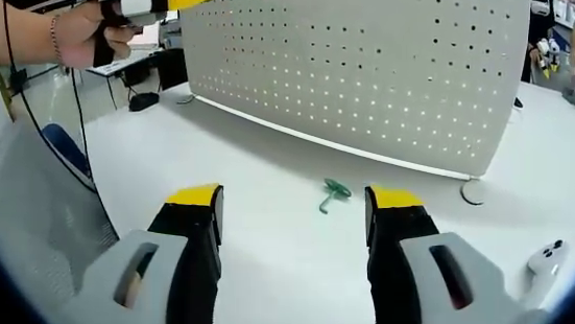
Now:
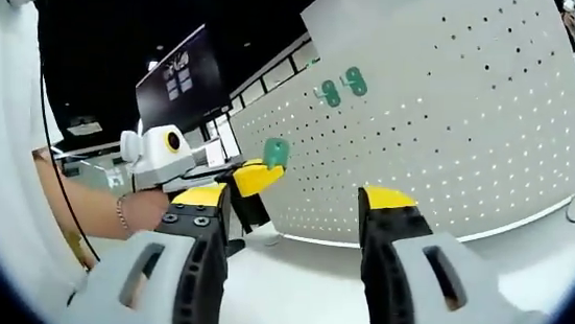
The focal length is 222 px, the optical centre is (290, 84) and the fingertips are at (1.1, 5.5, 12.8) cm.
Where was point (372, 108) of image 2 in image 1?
out of view
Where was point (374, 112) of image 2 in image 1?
out of view
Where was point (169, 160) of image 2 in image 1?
out of view
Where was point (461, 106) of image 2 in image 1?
[399, 37]
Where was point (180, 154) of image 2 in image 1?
out of view
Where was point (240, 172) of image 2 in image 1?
out of view
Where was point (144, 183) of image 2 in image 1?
out of view
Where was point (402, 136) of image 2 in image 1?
[333, 38]
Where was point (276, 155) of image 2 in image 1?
out of view
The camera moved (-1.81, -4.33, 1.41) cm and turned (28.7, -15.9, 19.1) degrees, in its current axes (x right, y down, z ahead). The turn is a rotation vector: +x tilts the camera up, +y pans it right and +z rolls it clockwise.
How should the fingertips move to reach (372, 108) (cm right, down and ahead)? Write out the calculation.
In image 1: out of view, so can't triangulate
Depth ≈ 30.8 cm
Right of the camera ≈ 12.0 cm
Down from the camera ≈ 3.5 cm
From the fingertips = (right, down, depth) - fingertips = (12.0, 3.5, 30.8) - (1.1, 5.5, 12.8) = (10.9, -2.0, 18.0) cm
Between the fingers? no
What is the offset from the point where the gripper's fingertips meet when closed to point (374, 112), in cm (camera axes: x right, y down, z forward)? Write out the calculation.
In image 1: out of view, so can't triangulate
Depth ≈ 30.6 cm
Right of the camera ≈ 12.3 cm
Down from the camera ≈ 4.1 cm
From the fingertips = (right, down, depth) - fingertips = (12.3, 4.1, 30.6) - (1.1, 5.5, 12.8) = (11.2, -1.4, 17.8) cm
Between the fingers? no
